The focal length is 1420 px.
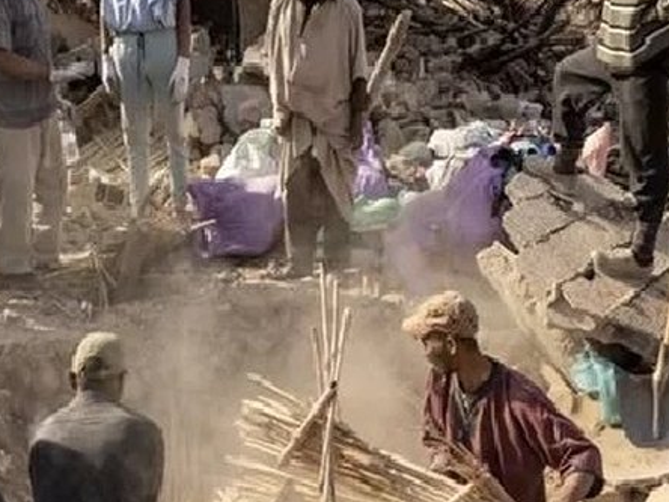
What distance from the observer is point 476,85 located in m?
12.5

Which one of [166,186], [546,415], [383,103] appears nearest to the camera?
[546,415]

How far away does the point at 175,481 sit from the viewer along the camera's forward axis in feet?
20.0

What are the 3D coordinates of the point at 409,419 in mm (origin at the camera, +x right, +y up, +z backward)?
(391, -884, -7443)

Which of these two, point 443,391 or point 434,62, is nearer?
point 443,391

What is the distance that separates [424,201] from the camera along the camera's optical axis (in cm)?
820

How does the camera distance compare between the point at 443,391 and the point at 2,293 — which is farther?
the point at 2,293

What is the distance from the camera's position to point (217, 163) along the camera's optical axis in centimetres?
968

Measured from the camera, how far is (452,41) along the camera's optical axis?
1356cm

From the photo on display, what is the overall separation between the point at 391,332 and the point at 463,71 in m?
5.68

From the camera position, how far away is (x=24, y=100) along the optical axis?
24.0ft

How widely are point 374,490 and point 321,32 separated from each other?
3.17 m

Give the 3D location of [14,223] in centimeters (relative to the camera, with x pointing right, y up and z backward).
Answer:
(-172, 15, -761)

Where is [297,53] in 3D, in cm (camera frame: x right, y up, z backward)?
(-19, 102, -733)

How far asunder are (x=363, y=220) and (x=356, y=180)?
0.29 meters

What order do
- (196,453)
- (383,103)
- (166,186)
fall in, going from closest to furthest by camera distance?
(196,453), (166,186), (383,103)

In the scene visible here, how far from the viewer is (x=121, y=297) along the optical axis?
778cm

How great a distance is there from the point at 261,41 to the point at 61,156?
4.42 m

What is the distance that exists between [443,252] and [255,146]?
1468 millimetres

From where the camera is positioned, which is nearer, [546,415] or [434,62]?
[546,415]

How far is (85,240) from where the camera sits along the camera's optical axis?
8445mm

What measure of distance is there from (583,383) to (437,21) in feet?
25.5

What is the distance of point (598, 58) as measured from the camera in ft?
22.4
